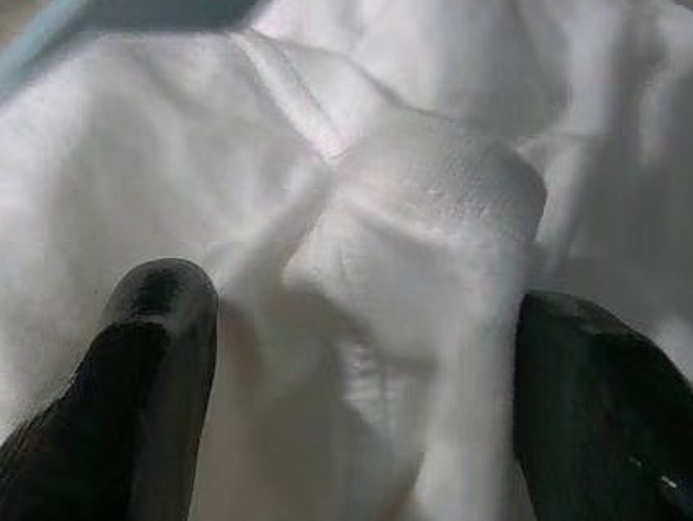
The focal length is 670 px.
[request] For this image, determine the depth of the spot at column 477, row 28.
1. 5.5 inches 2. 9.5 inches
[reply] 1
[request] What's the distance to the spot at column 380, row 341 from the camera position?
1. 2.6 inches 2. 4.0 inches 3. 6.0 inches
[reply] 2
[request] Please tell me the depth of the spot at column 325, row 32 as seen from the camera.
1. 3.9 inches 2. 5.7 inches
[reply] 2
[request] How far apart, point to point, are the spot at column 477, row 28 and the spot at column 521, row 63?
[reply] 0.5 inches.
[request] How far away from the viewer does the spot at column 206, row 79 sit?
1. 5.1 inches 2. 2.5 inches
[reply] 1
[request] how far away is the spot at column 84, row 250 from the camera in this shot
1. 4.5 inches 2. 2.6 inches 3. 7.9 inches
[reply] 1
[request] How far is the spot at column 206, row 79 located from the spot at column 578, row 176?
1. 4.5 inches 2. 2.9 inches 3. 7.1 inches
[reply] 2
